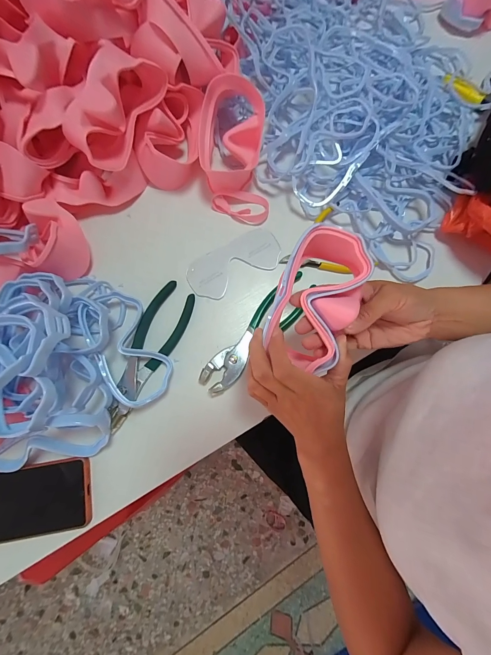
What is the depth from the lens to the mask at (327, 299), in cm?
28.2
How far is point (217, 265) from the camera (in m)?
0.402
